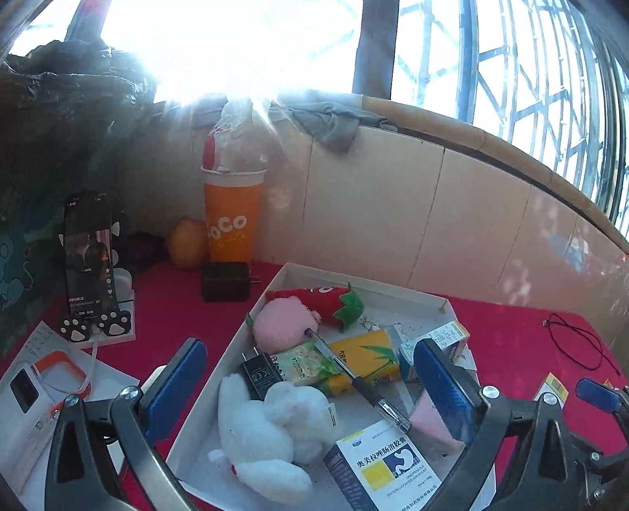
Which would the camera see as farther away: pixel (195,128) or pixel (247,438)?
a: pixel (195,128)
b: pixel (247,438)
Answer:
a
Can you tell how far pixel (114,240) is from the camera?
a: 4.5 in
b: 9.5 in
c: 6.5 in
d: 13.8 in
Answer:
b
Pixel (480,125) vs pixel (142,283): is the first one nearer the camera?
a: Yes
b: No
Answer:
b
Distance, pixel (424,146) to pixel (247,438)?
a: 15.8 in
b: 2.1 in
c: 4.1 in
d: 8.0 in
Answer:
a
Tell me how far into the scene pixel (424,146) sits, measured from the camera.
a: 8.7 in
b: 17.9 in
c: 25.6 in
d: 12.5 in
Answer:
d
